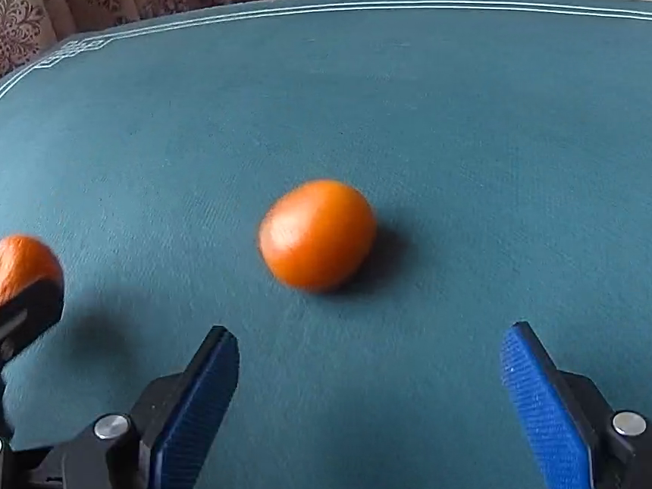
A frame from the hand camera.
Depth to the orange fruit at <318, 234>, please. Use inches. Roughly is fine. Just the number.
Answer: 6
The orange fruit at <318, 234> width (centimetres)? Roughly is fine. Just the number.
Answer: 4
